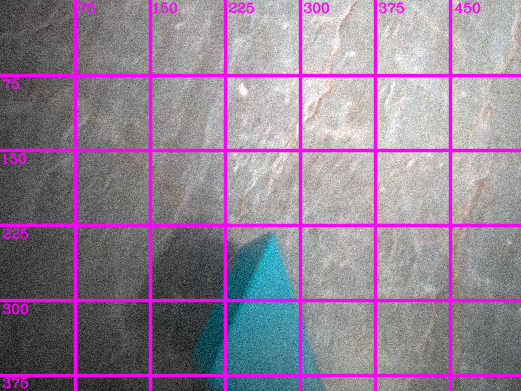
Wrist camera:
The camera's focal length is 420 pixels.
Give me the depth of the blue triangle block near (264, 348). Approximately 8.4 centimeters
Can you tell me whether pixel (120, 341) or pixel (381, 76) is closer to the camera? Pixel (120, 341)
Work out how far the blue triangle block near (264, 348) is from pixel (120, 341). Approximately 3.7 centimeters
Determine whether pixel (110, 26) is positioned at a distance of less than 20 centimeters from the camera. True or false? True
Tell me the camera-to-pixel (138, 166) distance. Approximately 10.7 centimeters
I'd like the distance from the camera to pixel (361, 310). Approximately 11.6 centimeters
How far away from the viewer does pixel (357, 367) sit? Approximately 11.2 centimeters
